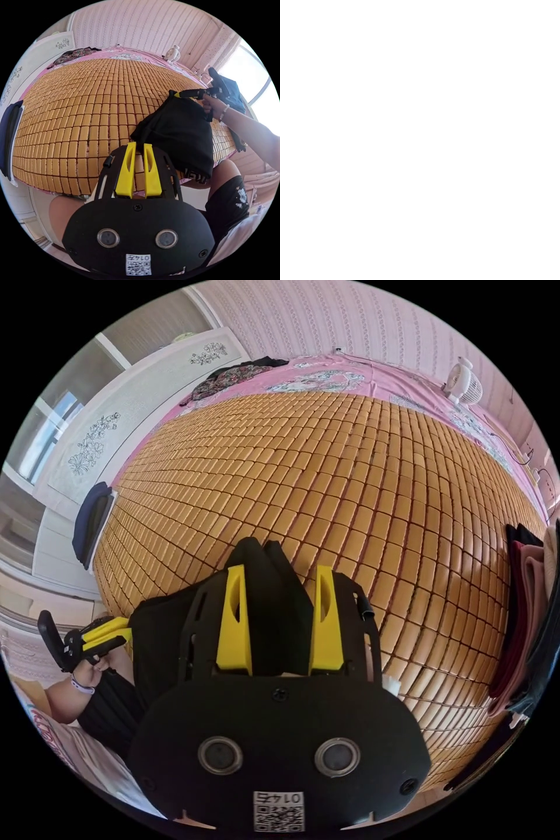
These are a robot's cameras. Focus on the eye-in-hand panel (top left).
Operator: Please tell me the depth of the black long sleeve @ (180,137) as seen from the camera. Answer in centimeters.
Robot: 19.7 cm.
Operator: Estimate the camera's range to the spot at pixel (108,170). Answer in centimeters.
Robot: 7.6 cm.
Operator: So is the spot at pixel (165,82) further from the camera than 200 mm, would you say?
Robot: Yep.
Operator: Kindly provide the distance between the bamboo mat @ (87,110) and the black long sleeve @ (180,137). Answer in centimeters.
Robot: 25.8 cm.
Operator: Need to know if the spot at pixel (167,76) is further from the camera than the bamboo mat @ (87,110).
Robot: Yep.
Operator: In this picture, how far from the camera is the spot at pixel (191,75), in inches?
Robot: 30.2 in.
